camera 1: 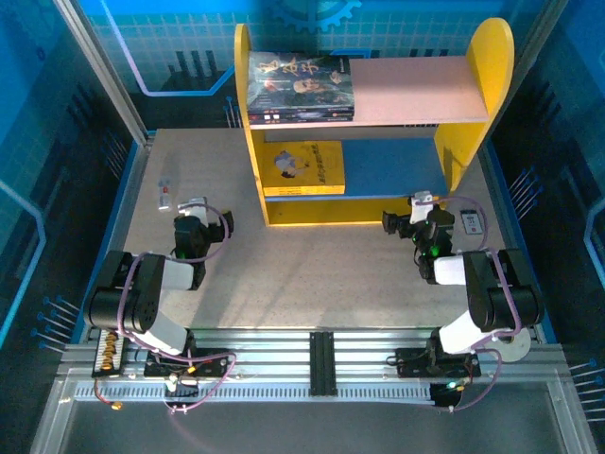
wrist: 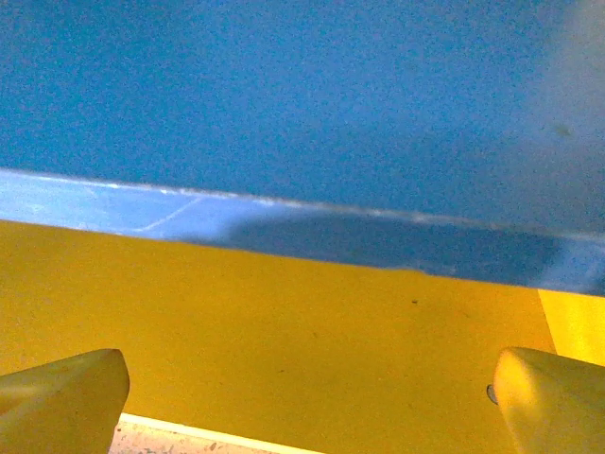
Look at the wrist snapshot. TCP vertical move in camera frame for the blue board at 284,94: Up.
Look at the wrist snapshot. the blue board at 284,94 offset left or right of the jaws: Left: 0.2 inches.
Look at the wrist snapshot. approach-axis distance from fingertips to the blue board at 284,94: 0.3 inches.
